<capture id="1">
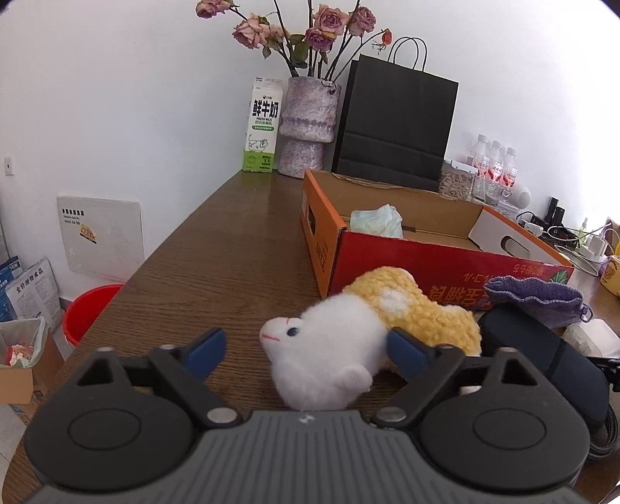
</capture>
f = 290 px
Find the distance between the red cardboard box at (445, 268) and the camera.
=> ~21.9 cm
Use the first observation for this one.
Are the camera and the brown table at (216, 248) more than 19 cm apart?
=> Yes
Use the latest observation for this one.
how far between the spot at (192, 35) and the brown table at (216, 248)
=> ~70.4 cm
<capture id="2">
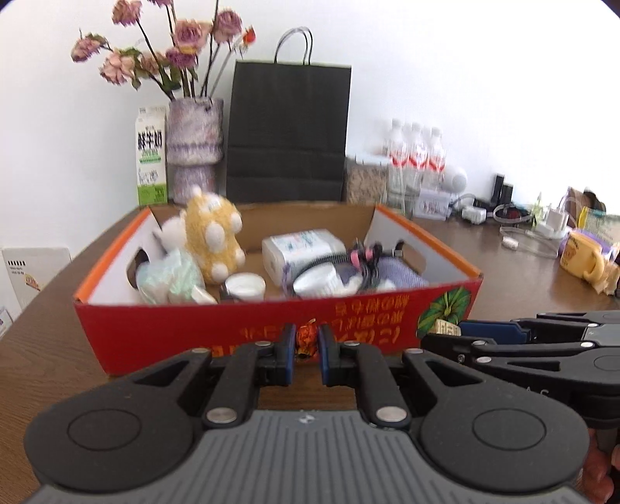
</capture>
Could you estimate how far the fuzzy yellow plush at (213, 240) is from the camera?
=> ~26.9 cm
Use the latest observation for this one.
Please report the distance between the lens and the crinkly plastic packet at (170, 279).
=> ~23.0 cm
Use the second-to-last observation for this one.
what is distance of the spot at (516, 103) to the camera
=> ~63.4 cm
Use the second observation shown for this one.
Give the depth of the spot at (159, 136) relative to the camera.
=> ~55.1 cm
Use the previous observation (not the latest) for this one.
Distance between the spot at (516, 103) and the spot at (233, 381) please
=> ~101.6 cm
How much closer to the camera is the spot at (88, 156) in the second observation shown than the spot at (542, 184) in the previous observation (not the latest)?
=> 13.9 cm
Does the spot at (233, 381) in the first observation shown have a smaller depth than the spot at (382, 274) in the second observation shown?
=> Yes
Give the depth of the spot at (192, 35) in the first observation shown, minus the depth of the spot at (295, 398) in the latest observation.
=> 38.7 cm
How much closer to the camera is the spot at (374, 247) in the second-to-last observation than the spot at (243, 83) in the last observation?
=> 31.9 cm
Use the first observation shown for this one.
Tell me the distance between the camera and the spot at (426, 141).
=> ~61.2 cm
